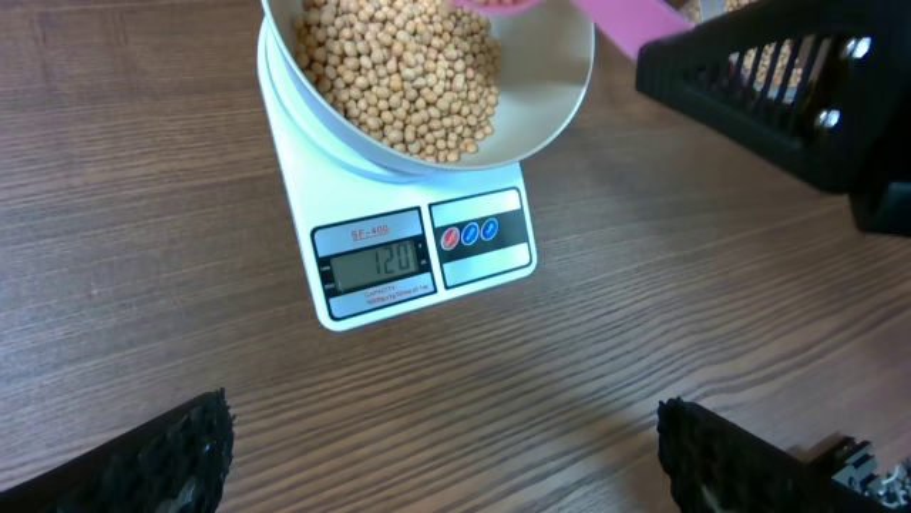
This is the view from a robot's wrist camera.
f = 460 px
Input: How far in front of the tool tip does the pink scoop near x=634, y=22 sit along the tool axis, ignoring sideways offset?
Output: 4.7 inches
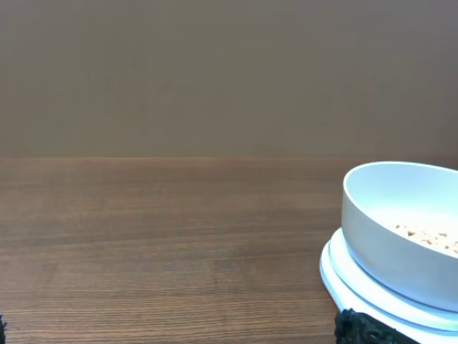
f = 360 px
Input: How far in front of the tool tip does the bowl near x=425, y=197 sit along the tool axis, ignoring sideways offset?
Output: 10.3 inches
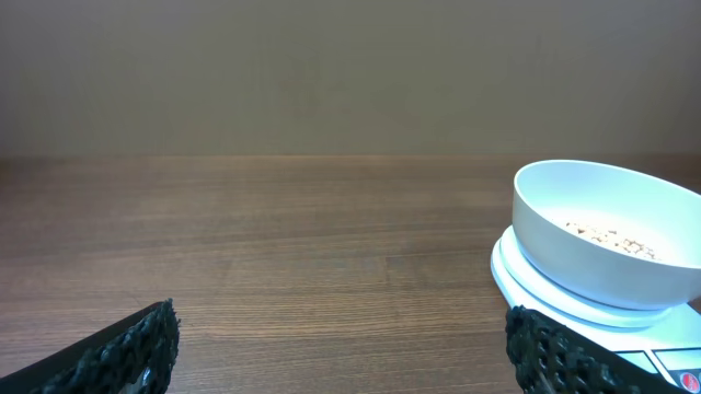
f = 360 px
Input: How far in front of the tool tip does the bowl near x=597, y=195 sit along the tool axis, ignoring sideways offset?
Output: 10.2 inches
